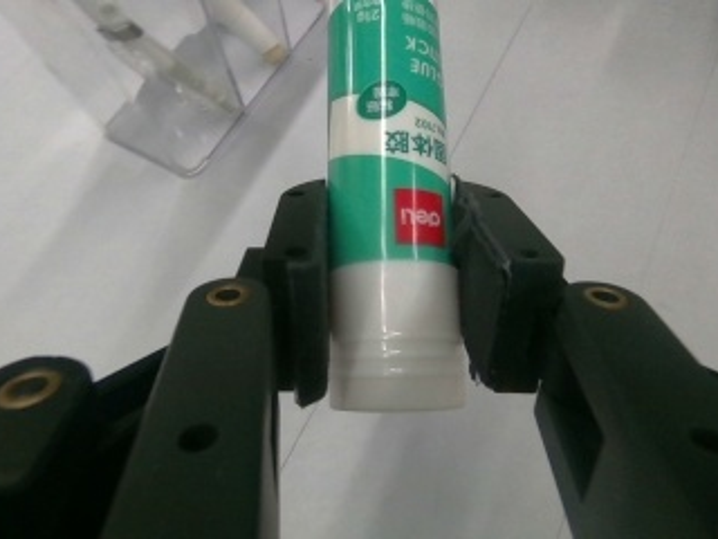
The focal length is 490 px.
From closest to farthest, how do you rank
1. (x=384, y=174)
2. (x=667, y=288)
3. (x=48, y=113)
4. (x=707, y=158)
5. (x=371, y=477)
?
(x=384, y=174) → (x=371, y=477) → (x=667, y=288) → (x=707, y=158) → (x=48, y=113)

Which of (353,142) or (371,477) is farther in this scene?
(371,477)

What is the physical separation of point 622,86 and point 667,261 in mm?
91

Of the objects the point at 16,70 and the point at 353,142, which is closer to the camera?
the point at 353,142

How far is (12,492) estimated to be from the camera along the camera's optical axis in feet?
0.146

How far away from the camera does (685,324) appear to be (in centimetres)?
18.5

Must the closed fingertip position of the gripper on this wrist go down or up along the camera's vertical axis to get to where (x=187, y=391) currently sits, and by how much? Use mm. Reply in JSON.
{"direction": "down", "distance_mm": 19}

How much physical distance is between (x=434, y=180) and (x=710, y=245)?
0.170 meters

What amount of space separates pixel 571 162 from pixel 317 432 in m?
0.157

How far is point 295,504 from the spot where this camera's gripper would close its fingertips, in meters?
0.108

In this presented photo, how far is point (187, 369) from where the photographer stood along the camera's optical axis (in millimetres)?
59

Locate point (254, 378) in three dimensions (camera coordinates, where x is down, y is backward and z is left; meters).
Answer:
(0.013, -0.059, 0.013)

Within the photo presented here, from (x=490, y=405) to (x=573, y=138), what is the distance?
0.416 ft

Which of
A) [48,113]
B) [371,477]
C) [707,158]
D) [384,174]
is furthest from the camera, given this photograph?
[48,113]

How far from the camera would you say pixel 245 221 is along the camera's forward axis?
0.696 ft

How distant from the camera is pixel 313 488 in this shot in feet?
0.556

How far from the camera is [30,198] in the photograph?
8.78 inches

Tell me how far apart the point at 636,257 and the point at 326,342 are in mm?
168

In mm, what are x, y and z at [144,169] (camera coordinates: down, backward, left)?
(-46, -226, 100)

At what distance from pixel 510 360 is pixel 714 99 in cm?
22.4

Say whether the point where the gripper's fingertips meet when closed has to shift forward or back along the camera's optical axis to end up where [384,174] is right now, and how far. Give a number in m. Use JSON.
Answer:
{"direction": "back", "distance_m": 0.024}

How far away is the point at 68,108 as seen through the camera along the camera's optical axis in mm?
243

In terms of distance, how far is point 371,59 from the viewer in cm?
8.9

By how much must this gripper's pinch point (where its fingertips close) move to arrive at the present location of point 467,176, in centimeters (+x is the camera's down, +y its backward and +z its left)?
(-3.6, -10.7, -4.4)

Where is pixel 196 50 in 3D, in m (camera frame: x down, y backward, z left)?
(-0.085, -0.188, 0.063)

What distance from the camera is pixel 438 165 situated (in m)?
0.087

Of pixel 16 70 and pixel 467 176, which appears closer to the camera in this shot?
pixel 467 176
